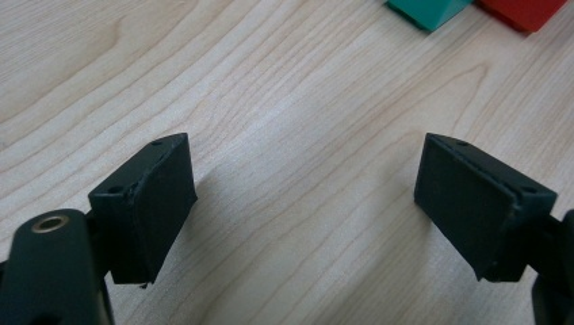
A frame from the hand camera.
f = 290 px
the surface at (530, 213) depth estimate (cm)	5.5
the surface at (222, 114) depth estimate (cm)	11.7
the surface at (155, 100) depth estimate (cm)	11.9
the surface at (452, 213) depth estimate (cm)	7.3
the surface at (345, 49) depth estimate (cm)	13.1
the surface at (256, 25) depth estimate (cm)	13.6
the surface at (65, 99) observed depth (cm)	11.8
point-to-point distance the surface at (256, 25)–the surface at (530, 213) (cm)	12.5
